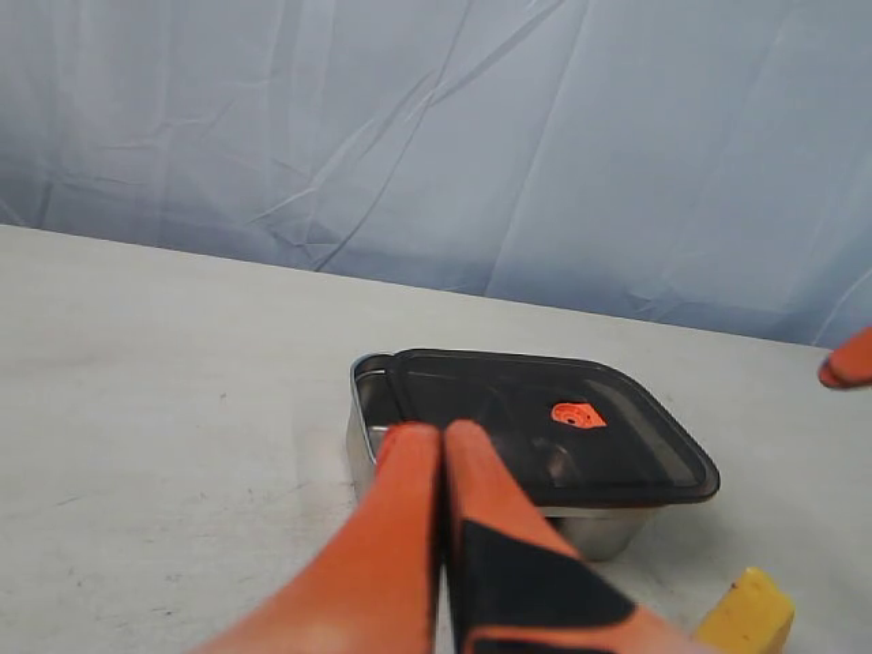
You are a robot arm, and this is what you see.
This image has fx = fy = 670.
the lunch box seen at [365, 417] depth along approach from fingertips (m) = 0.278
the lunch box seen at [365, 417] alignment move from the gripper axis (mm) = left 46; down 154
